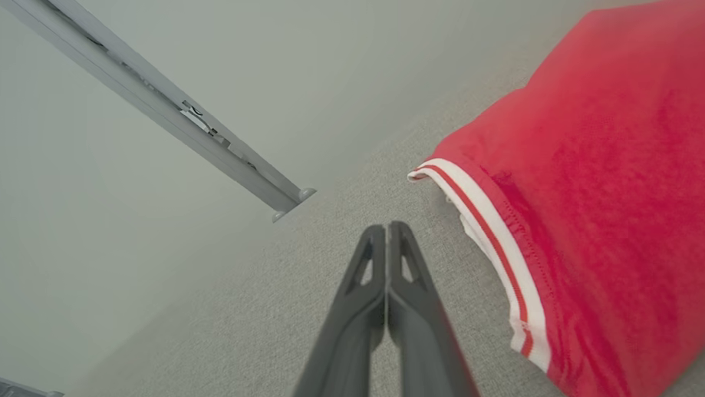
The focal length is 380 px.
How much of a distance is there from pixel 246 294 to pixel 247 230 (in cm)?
45.3

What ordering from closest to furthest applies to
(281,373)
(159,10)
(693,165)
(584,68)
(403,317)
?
(403,317) < (693,165) < (584,68) < (281,373) < (159,10)

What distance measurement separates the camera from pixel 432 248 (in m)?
0.25

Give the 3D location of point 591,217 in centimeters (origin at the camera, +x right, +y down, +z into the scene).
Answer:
(9.5, 0.8, 14.4)

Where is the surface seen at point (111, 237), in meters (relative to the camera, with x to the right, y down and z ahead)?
(-0.496, 0.081, 0.812)

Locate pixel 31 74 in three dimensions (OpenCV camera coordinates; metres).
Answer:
(-0.503, -0.194, 0.615)

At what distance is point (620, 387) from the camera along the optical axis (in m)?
0.12

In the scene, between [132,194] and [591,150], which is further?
[132,194]

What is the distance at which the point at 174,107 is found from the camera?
67.0 centimetres

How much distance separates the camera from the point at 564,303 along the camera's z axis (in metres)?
0.15

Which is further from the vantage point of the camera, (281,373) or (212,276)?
(212,276)

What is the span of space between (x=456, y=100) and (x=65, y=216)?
0.79 meters

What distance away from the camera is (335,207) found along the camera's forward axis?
378 millimetres

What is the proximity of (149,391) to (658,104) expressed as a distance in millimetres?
478

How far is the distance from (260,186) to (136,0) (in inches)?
14.09

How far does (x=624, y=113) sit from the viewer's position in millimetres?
156

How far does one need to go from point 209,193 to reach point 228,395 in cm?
52.7

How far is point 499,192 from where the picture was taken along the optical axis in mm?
177

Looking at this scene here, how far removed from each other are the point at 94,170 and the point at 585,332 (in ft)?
2.66

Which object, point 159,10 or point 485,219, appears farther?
point 159,10

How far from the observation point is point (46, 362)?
104.3cm

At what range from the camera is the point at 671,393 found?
13.2 centimetres

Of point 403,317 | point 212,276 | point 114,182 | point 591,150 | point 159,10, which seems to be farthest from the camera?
point 114,182
